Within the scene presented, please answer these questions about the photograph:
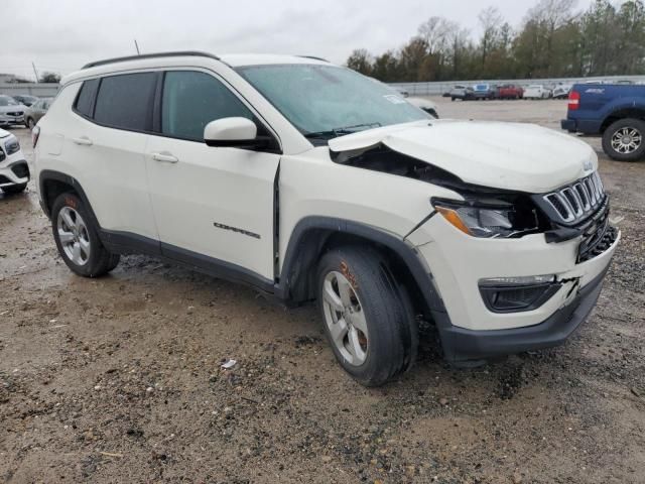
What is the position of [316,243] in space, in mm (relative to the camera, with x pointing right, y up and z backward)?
(-31, -8, -2896)

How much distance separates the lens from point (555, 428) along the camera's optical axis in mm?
2527

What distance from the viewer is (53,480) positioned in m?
2.31

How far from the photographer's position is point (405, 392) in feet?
9.34

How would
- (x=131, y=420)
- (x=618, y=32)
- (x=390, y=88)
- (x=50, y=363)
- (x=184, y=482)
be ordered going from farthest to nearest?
(x=618, y=32), (x=390, y=88), (x=50, y=363), (x=131, y=420), (x=184, y=482)

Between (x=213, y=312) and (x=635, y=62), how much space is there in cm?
7120

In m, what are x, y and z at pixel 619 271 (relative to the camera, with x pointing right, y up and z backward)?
(2.51, -0.25, -4.38)

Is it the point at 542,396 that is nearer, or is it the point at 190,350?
the point at 542,396

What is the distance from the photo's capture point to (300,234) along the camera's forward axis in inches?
110

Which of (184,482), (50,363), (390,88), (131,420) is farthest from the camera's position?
(390,88)

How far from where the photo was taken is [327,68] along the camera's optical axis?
12.6ft

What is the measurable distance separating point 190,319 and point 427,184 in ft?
7.34

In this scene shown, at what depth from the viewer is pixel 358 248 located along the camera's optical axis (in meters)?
2.72

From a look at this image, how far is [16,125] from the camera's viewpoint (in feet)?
81.4

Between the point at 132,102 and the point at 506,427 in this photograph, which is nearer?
the point at 506,427

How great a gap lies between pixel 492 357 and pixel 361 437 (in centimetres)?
74

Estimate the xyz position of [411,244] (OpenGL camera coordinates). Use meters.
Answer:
(0.41, -0.01, -2.37)

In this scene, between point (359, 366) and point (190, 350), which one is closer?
point (359, 366)

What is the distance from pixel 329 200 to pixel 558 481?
163 centimetres

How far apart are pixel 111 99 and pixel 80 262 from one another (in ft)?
5.03

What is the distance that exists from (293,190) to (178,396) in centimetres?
132

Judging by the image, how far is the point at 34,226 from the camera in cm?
682

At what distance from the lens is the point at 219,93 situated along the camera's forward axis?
10.7 ft
